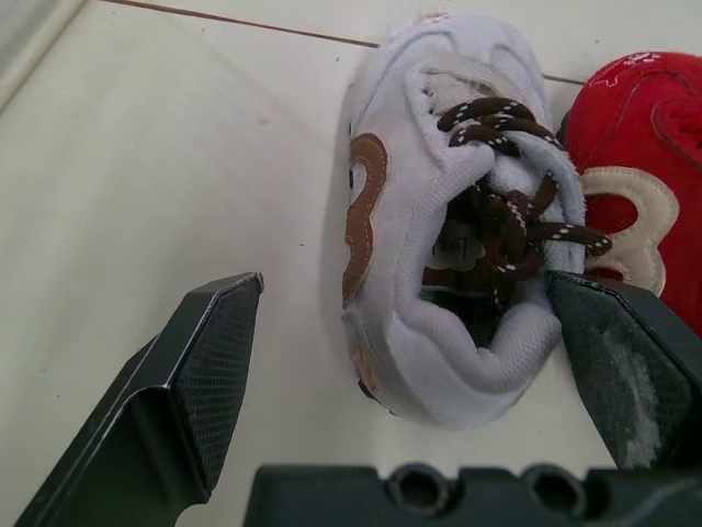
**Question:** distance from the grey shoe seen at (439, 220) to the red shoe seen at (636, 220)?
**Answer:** about 6.7 cm

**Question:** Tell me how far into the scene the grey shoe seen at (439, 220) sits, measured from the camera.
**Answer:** about 9.2 cm

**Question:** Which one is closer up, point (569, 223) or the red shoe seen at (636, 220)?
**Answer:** point (569, 223)

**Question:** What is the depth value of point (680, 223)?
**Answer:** about 11.5 cm

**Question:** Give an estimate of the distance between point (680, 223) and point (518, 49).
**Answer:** about 7.2 cm

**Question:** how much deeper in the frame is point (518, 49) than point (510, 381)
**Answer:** about 4.6 cm

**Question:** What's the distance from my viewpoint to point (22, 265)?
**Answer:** about 14.2 cm

